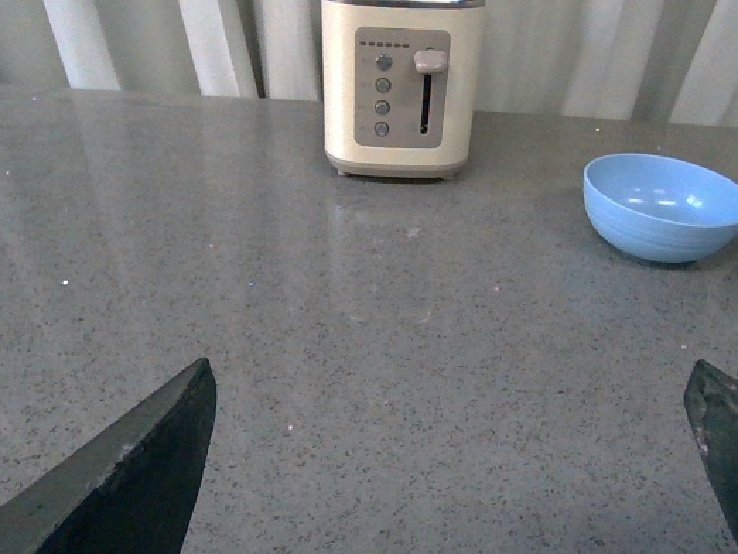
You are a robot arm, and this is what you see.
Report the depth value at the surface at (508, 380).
34.6 cm

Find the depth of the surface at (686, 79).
72.8 cm

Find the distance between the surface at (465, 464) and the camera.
29.5 cm

